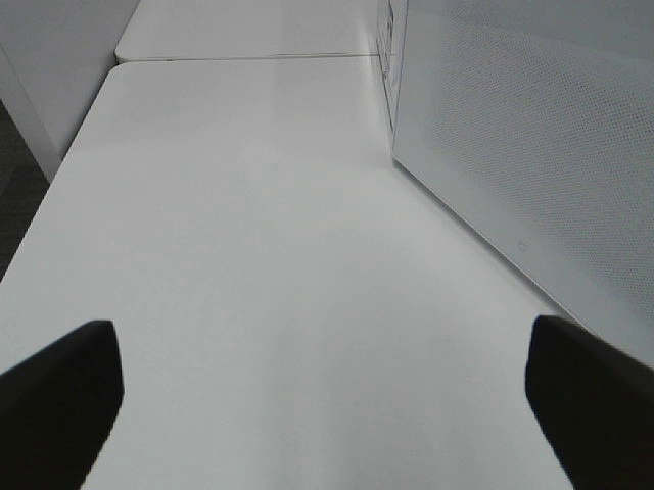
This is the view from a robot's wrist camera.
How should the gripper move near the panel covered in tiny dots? Slowly, without scraping it
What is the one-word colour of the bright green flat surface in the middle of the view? White
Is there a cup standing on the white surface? No
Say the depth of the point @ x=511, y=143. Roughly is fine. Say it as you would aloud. thirty-three centimetres
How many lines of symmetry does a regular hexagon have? A regular hexagon has six lines of symmetry.
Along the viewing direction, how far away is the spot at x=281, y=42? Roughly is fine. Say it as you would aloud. sixty-four centimetres
